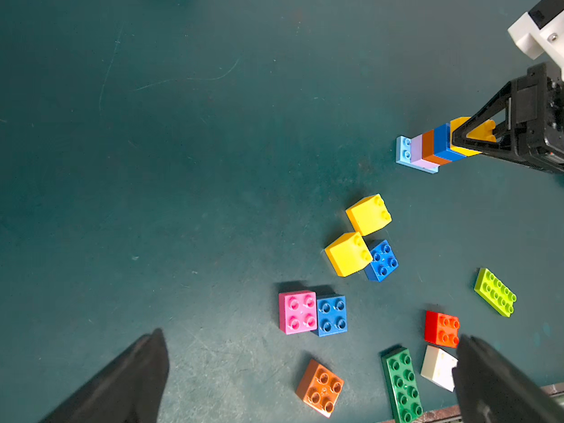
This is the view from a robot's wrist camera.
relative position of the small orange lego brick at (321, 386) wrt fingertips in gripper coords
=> Right: 8 mm, down: 190 mm, forward: 107 mm.
